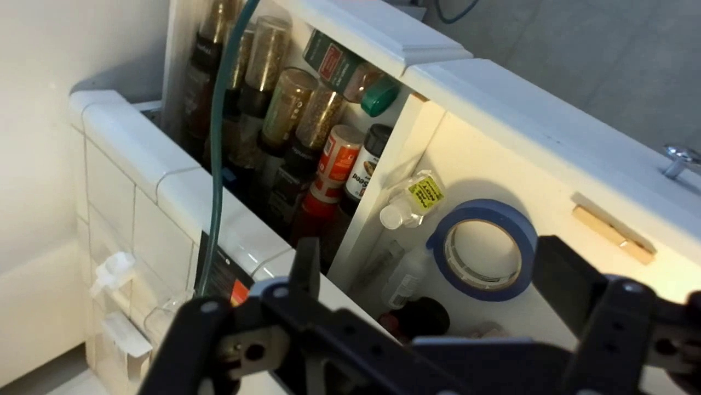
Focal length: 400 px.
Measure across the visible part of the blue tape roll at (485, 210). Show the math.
True size ~ 10.8 cm
Edges: (460, 290), (514, 208)
Apparent size = sqrt((514 - 460)**2 + (290 - 208)**2) = 98 px
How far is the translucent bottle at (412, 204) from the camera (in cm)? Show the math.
True size ~ 4.5 cm
Edges: (395, 185), (424, 217)
Apparent size = sqrt((424 - 395)**2 + (217 - 185)**2) = 43 px
Distance from the camera = focal length * true size / apparent size = 400 * 4.5 / 43 = 41.9 cm
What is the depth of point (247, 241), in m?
0.415
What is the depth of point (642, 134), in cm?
92.5
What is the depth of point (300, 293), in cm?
11.4
